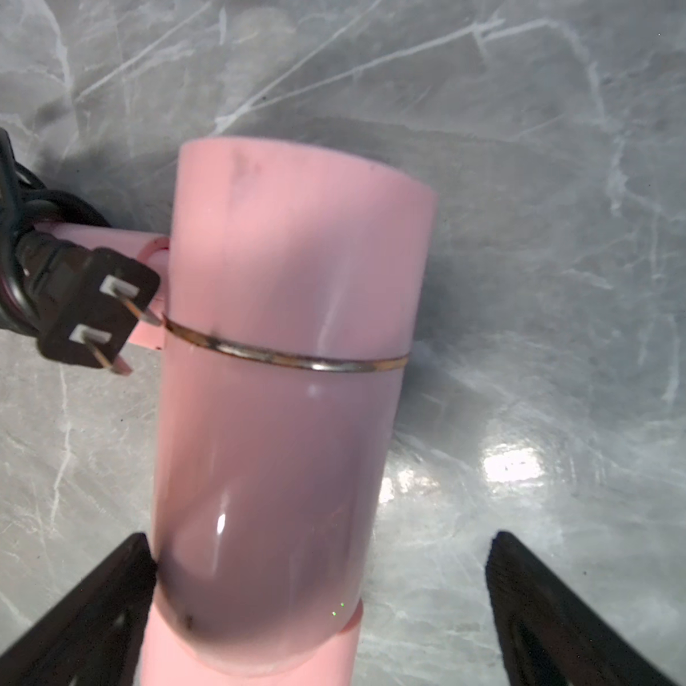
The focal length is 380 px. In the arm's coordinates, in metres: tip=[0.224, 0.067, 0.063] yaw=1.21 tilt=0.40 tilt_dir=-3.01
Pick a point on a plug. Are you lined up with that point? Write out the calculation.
Plug: pixel (89, 289)
Where the gripper would land: (322, 554)
Offset right in the image ≈ -0.052 m
Offset up in the image ≈ 0.061 m
Image right, in the arm's axes = (cos(yaw), sin(yaw)) = (cos(1.21), sin(1.21)) = (0.353, 0.936)
Image up, in the arm's axes = (-sin(yaw), cos(yaw)) = (-0.936, 0.353)
Move = offset right × image right + offset up × image up = -0.052 × (0.353, 0.936) + 0.061 × (-0.936, 0.353) = (-0.075, -0.027) m
New position = tip + move = (0.224, 0.067) + (-0.075, -0.027) = (0.149, 0.040) m
Distance to move = √((-0.075)² + (-0.027)²) = 0.080 m
Lined up (within 0.02 m)? 0.080 ≥ 0.02, so no
